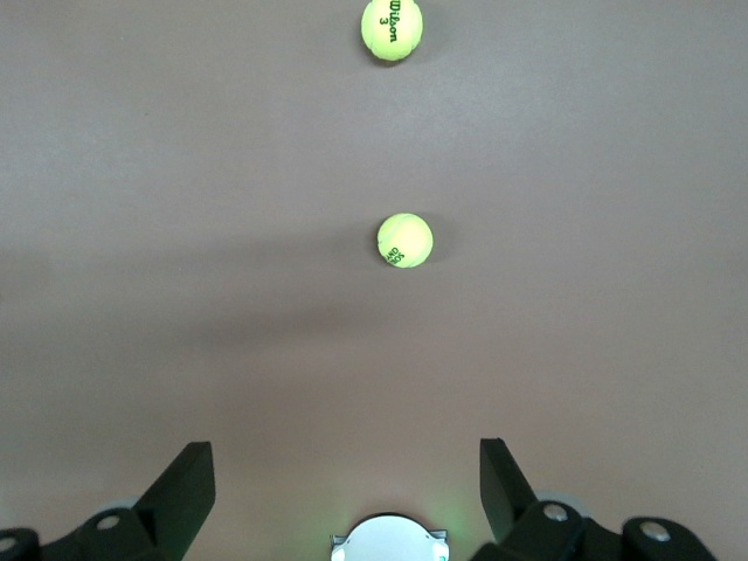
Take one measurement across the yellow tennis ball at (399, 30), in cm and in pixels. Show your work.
Real size: about 6.5 cm
Edges: (361, 30), (421, 30)
Size in the image = 421 - 361 = 60 px
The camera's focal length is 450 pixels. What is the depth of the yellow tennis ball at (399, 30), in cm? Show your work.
Distance = focal length * real size / size in the image = 450 * 6.5 / 60 = 48.8 cm
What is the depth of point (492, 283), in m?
0.611
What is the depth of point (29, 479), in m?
0.710
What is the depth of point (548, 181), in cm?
57.5
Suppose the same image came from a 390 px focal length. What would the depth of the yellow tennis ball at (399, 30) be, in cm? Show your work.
Distance = focal length * real size / size in the image = 390 * 6.5 / 60 = 42.2 cm
